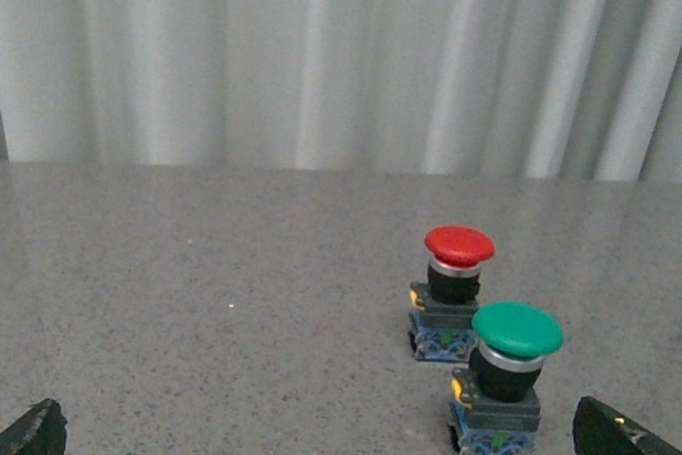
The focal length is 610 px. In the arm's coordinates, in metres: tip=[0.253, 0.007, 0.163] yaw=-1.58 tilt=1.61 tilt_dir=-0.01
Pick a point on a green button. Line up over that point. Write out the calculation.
Green button: pixel (514, 329)
Going straight down, the gripper lands: below the picture
Gap right in the picture: about 0.106 m
Gap up in the picture: about 0.142 m
Picture right, in the arm's axes = (cos(yaw), sin(yaw)) = (cos(-1.58), sin(-1.58)) = (-0.009, -1.000)
Picture up, in the arm's axes = (-sin(yaw), cos(yaw)) = (1.000, -0.009)
Move = gap right * picture right + gap up * picture up = 0.106 * (-0.009, -1.000) + 0.142 * (1.000, -0.009) = (0.141, -0.107) m
New position = tip + move = (0.253, 0.007) + (0.141, -0.107) = (0.394, -0.100) m
Length of the move = sqrt(0.141^2 + (-0.107)^2) = 0.177 m
Lined up already (within 0.02 m)? 0.177 >= 0.02, so no
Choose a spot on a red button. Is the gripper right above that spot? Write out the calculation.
Red button: pixel (463, 248)
Going straight down, the gripper lands: below the picture
Gap right in the picture: about 0.109 m
Gap up in the picture: about 0.227 m
Picture right, in the arm's axes = (cos(yaw), sin(yaw)) = (cos(-1.58), sin(-1.58)) = (-0.009, -1.000)
Picture up, in the arm's axes = (-sin(yaw), cos(yaw)) = (1.000, -0.009)
Move = gap right * picture right + gap up * picture up = 0.109 * (-0.009, -1.000) + 0.227 * (1.000, -0.009) = (0.226, -0.111) m
New position = tip + move = (0.253, 0.007) + (0.226, -0.111) = (0.479, -0.104) m
Length of the move = sqrt(0.226^2 + (-0.111)^2) = 0.252 m
Lined up (within 0.02 m)? 0.252 >= 0.02, so no
